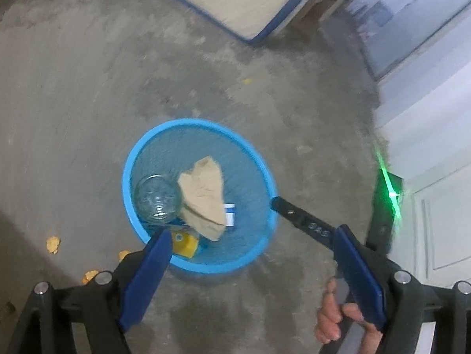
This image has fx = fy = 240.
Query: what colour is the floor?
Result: the floor is grey.
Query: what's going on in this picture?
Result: a gripper is reaching toward a round basket on a grey concrete floor, with a clear glass or jar, a crumpled tan item and a few small packages inside, while a hand shows at the lower right.
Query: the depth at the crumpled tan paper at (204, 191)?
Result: 44.3 centimetres
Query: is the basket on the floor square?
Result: no, it's round
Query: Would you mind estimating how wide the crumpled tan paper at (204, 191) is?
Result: 7.7 centimetres
